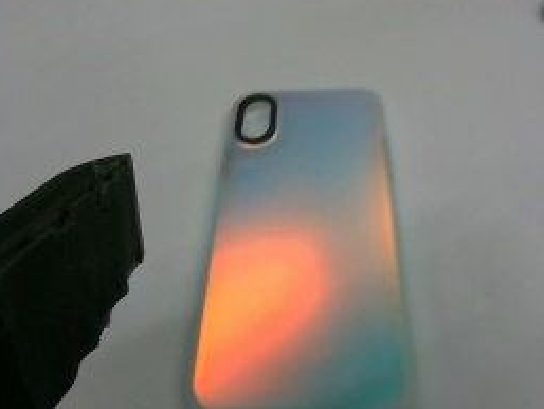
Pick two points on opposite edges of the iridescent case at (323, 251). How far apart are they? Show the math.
Actual span ≈ 7.4 cm
Endpoints: (212, 251), (396, 251)
Span in pixels = 396 - 212 = 184 px
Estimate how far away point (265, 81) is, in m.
0.25
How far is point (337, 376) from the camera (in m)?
0.16
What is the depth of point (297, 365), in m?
0.16
